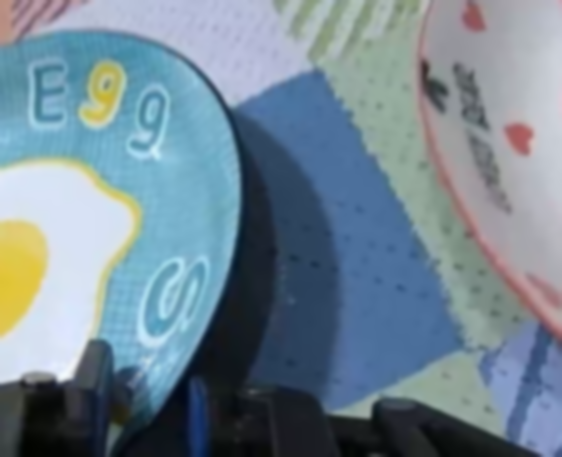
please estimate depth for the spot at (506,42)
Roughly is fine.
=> 19 cm
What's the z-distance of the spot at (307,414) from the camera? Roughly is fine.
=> 9 cm
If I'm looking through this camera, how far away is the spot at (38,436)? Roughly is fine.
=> 9 cm
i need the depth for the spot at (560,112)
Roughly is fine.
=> 18 cm
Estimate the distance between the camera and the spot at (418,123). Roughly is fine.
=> 20 cm
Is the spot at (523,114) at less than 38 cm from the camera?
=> yes
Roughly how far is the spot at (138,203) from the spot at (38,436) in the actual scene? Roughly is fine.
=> 11 cm
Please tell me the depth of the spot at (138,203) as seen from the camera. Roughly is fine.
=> 19 cm
